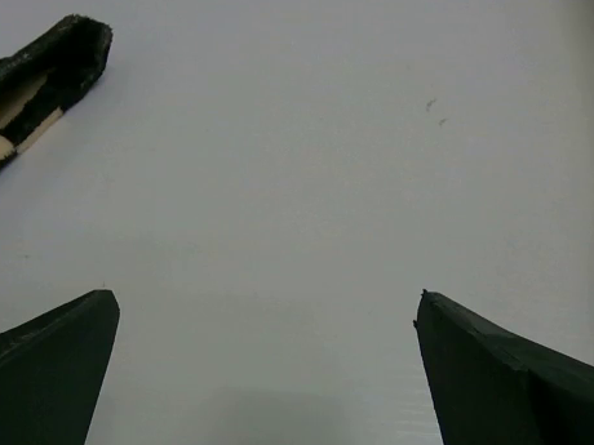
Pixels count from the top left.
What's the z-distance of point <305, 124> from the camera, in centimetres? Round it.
32 centimetres.
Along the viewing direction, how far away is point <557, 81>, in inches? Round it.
13 inches.
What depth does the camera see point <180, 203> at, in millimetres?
284 millimetres.
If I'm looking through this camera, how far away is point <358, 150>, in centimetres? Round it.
30 centimetres.
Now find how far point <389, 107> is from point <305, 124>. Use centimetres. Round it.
5 centimetres.
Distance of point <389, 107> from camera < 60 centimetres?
Yes.
